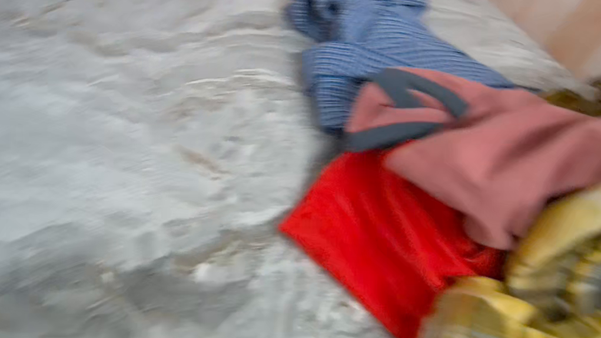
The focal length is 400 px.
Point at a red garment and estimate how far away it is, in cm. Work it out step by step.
Location: (384, 237)
Opposite edges: (320, 174), (443, 289)
Size in pixels = √((443 - 320)² + (289 - 174)²) = 168 px
Physical size ≈ 12.3 cm
Distance = focal length · physical size / size in pixels = 400 · 12.3 / 168 = 29.3 cm
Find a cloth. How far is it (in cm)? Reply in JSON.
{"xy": [506, 151], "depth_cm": 25.6}
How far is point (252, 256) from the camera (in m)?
0.299
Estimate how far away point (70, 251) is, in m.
0.267
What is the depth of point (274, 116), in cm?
39.0
